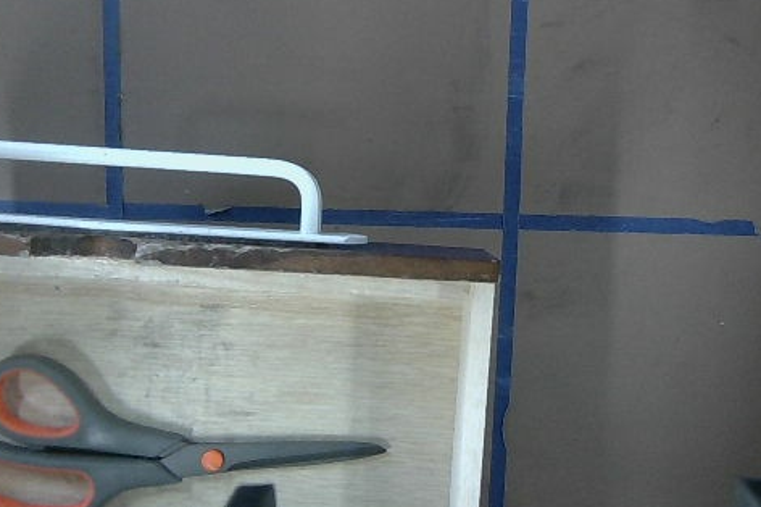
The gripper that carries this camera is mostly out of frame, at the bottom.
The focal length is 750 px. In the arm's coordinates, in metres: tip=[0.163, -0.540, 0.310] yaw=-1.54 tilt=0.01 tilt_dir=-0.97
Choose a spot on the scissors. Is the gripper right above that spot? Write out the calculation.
Scissors: pixel (87, 454)
Going straight down, the gripper lands at: (469, 329)
Error right in the image ~ -0.178 m
Error up in the image ~ -0.064 m
Image right, in the arm's axes = (cos(yaw), sin(yaw)) = (cos(-1.54), sin(-1.54)) = (0.031, -1.000)
Image up, in the arm's axes = (-sin(yaw), cos(yaw)) = (1.000, 0.031)
Move = error right * image right + error up * image up = -0.178 * (0.031, -1.000) + (-0.064) * (1.000, 0.031) = (-0.070, 0.176) m
Goal = tip + move = (0.163, -0.540) + (-0.070, 0.176) = (0.093, -0.364) m
Length of the move = sqrt((-0.070)**2 + 0.176**2) = 0.189 m
Lined up (within 0.02 m)? 0.189 >= 0.02, so no
